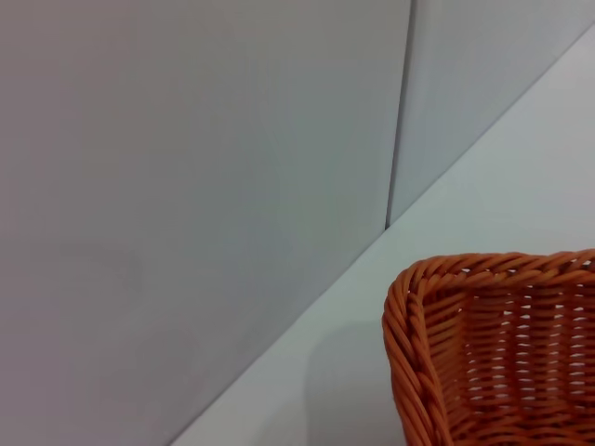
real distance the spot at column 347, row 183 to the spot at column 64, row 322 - 162 millimeters
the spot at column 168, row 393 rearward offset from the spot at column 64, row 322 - 73 millimeters
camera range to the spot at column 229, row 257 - 246 millimeters
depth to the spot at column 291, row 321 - 327 millimeters
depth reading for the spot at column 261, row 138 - 223 millimeters
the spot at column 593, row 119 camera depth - 442 millimeters
